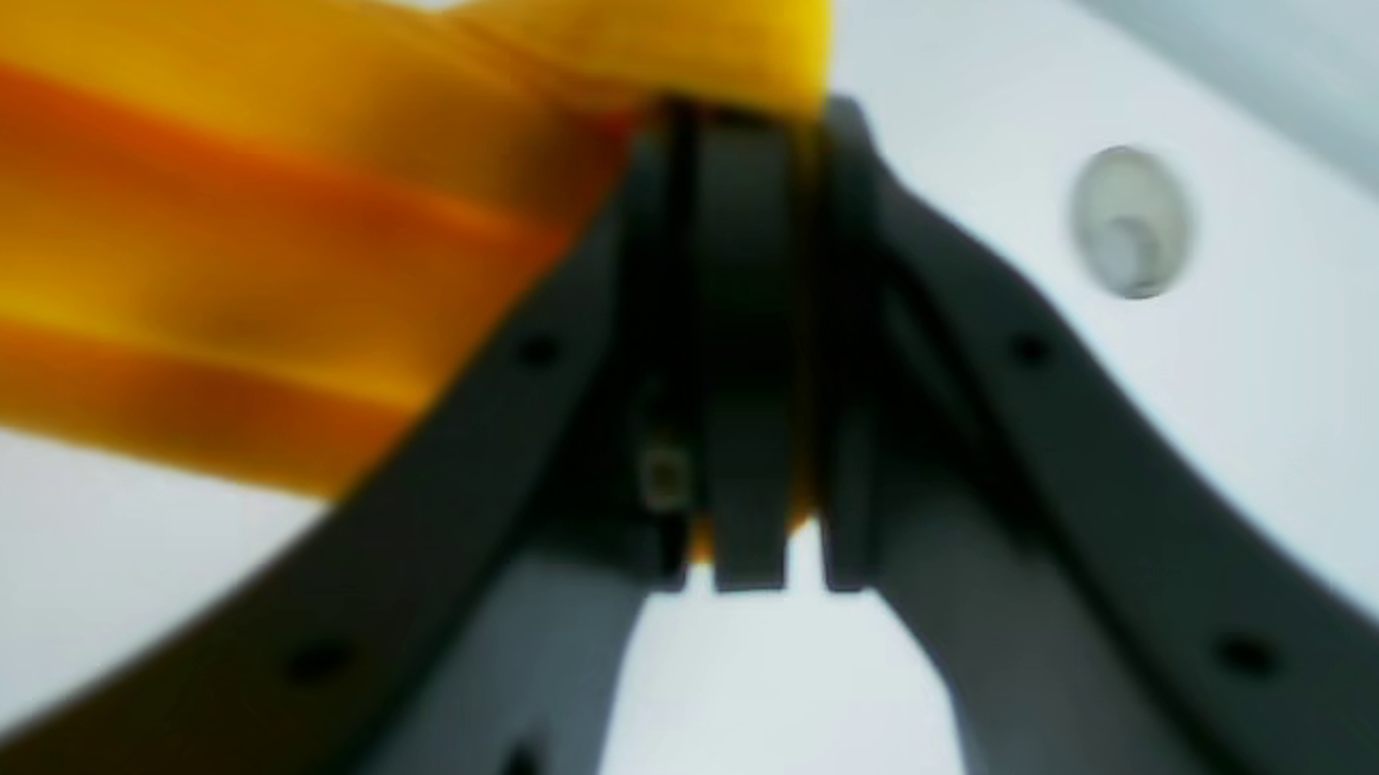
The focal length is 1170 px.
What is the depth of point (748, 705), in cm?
43.8
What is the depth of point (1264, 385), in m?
0.557
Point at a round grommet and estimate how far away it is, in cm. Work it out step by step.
Pixel: (1132, 223)
Endpoints: (1108, 148), (1157, 296)
Size in pixels = √((1157 - 1108)² + (296 - 148)²) = 156 px
Real size ≈ 7.2 cm
Distance from the camera = focal length × real size / size in pixels = 1170 × 7.2 / 156 = 54.0 cm
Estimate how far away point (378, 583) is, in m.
0.064
